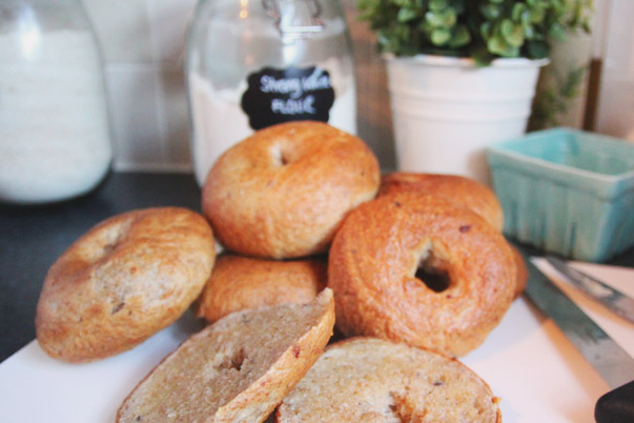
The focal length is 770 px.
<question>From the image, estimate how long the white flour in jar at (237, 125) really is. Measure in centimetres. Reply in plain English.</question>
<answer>Lengthwise, the white flour in jar at (237, 125) comes in at around 12 cm.</answer>
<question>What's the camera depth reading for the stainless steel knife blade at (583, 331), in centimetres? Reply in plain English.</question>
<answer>The stainless steel knife blade at (583, 331) is at a depth of 41 cm.</answer>
